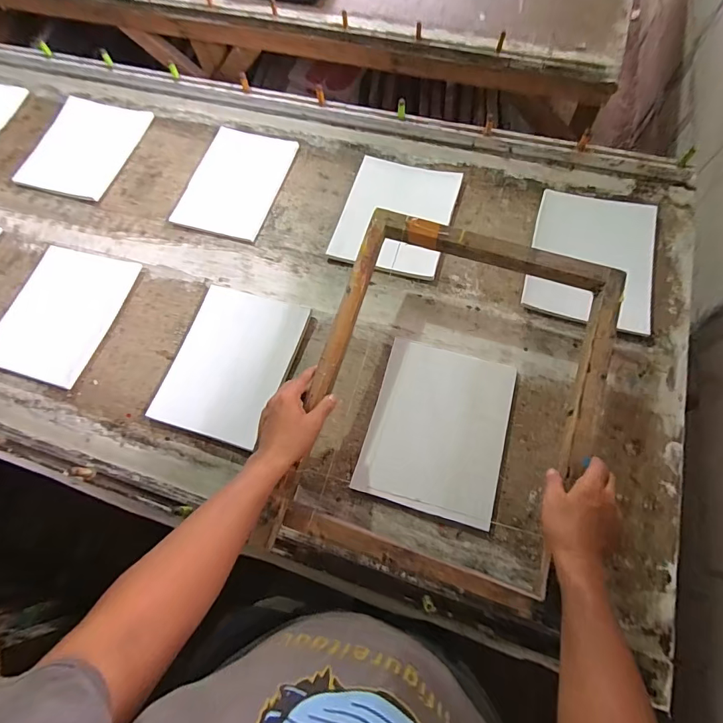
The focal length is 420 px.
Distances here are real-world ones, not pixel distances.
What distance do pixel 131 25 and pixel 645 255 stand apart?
153.6cm

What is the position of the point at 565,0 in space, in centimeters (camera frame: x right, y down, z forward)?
(53.6, -94.9, 106.3)

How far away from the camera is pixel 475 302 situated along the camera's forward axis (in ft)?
2.551

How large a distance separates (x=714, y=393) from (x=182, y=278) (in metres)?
1.244

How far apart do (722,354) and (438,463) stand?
0.838 metres

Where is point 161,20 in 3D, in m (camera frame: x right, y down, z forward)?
(-0.597, -1.017, 1.202)

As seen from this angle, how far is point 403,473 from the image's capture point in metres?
0.677

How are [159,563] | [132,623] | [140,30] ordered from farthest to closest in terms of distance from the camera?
[140,30] → [159,563] → [132,623]

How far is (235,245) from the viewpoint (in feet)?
2.772

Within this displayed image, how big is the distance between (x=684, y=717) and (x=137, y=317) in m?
1.374

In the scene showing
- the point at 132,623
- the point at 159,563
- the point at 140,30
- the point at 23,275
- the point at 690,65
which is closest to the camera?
the point at 132,623

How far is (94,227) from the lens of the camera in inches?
34.32

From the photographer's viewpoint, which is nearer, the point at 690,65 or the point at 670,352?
the point at 670,352

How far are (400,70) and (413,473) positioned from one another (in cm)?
106.9

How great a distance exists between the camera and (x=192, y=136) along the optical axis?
0.931 metres

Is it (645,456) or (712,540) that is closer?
(645,456)

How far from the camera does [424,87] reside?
1.385m

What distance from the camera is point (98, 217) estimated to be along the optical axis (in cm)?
87.6

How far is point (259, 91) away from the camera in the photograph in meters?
0.924

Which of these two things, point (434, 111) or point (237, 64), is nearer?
point (237, 64)

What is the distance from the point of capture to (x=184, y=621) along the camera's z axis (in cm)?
41.1

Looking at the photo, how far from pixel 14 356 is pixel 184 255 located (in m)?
0.355

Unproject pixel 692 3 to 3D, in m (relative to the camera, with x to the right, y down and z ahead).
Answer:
(1.171, -1.270, 1.437)
